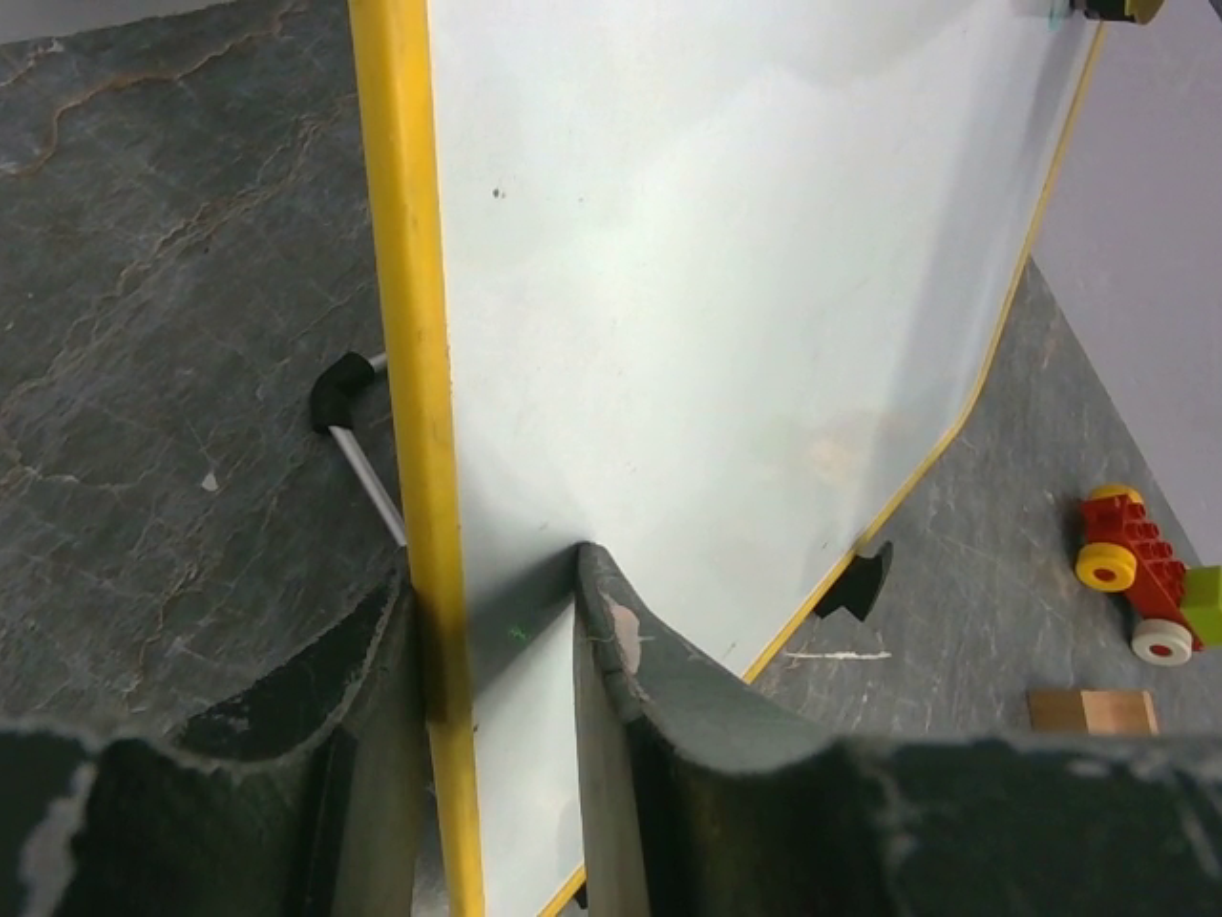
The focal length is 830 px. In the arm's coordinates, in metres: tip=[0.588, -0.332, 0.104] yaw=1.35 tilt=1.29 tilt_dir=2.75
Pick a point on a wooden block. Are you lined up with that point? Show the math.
Wooden block: pixel (1066, 711)
Where the gripper would land, going straight down: (498, 563)
Gap right in the image ~ 0.368 m
Gap up in the image ~ -0.013 m
Image right, in the arm's axes = (cos(yaw), sin(yaw)) = (cos(1.35), sin(1.35)) = (0.219, 0.976)
Image up, in the arm's axes = (-sin(yaw), cos(yaw)) = (-0.976, 0.219)
Move = gap right * image right + gap up * image up = 0.368 * (0.219, 0.976) + (-0.013) * (-0.976, 0.219) = (0.093, 0.356) m
Goal = tip + move = (0.588, -0.332) + (0.093, 0.356) = (0.681, 0.024) m
Length of the move = sqrt(0.093**2 + 0.356**2) = 0.368 m
Lined up (within 0.02 m)? 0.368 >= 0.02, so no
